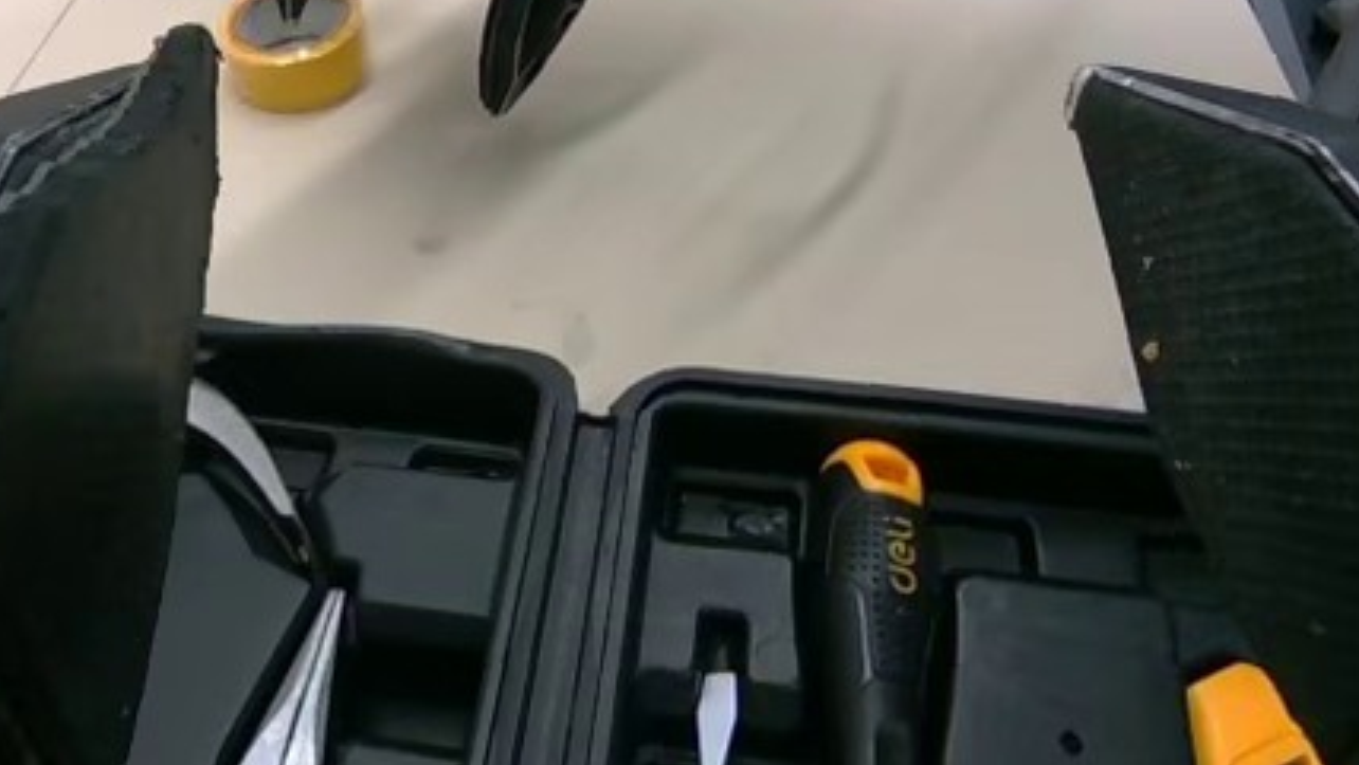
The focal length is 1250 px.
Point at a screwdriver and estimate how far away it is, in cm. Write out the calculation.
Position in the image: (871, 572)
Edges: (808, 642), (928, 642)
Size in pixels = 928 − 808 = 120 px
Physical size ≈ 2.2 cm
Distance = focal length × physical size ÷ size in pixels = 1250 × 2.2 ÷ 120 = 22.9 cm
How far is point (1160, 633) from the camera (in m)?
0.23
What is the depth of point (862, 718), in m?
0.22
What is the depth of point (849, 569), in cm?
24.2
